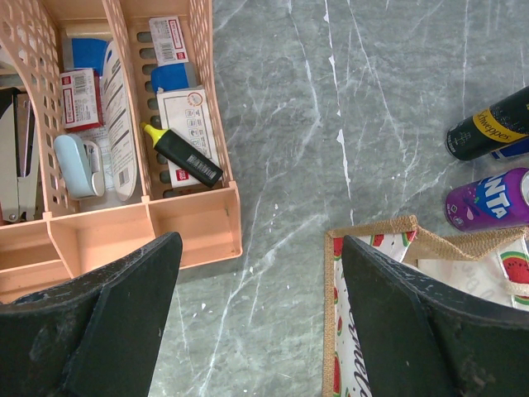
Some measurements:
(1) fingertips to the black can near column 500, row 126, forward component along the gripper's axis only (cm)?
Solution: About 24.2 cm along the axis.
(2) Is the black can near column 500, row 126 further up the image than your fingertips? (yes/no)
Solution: Yes.
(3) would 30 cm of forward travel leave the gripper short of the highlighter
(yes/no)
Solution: No.
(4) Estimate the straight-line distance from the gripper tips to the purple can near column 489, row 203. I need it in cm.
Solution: 35.2 cm from the fingertips.
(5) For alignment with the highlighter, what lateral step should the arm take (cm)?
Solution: My estimate is 10.3 cm to the left.
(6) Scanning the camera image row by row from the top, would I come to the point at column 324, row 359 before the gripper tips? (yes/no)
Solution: No.
